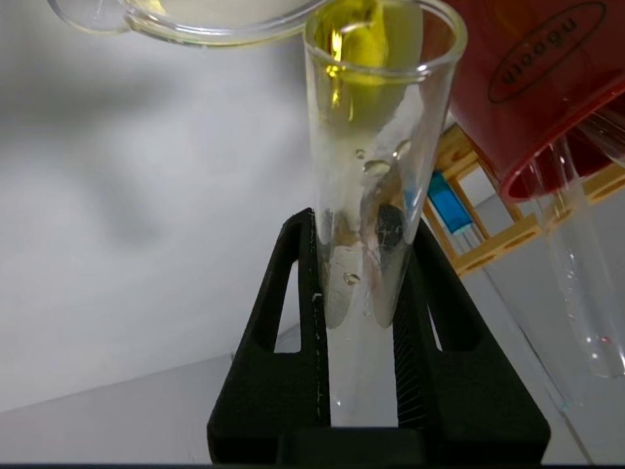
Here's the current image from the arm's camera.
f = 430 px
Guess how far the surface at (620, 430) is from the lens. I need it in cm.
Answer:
40.4
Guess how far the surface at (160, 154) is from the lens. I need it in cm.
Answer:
19.9
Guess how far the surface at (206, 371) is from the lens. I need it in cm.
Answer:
66.4
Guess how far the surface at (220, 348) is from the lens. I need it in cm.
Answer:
65.0
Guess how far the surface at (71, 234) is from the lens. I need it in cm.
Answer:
22.8
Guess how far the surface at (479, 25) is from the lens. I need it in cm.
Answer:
13.2
